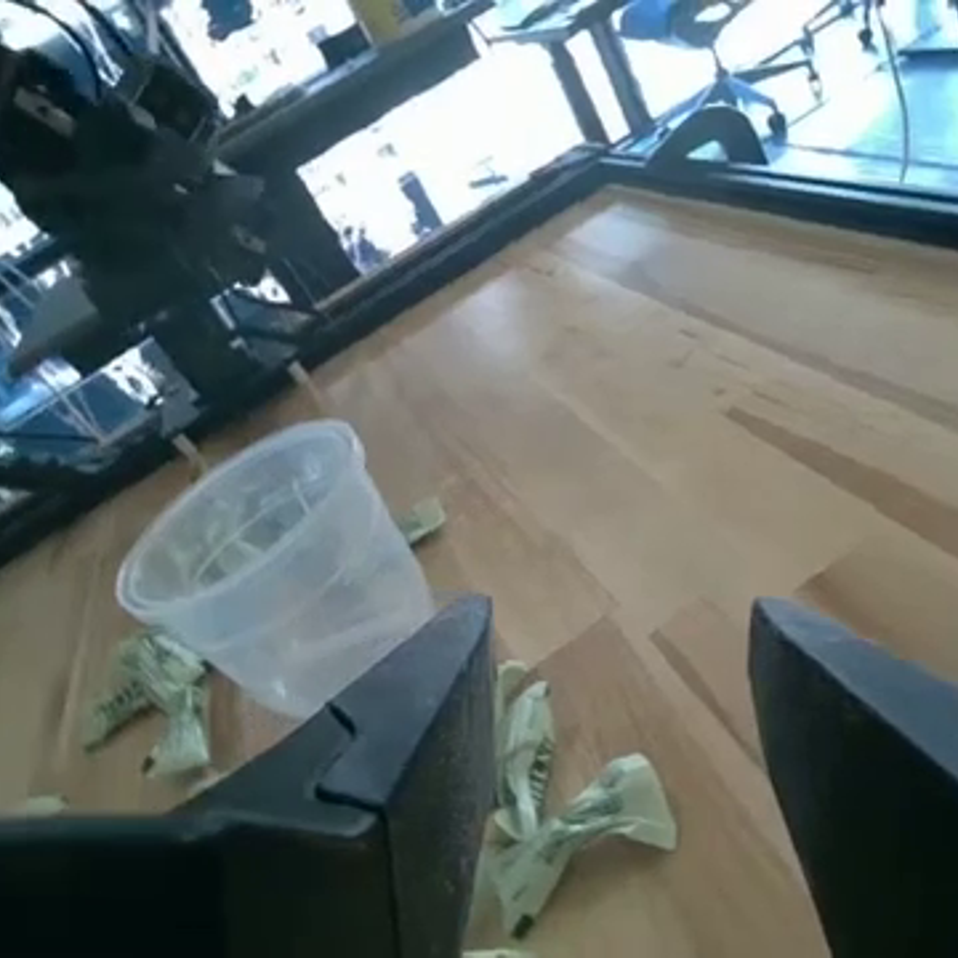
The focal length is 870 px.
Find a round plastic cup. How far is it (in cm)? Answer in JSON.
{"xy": [267, 570], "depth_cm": 28.2}
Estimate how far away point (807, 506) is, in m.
0.32
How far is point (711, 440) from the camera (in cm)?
37.8
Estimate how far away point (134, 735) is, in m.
0.40
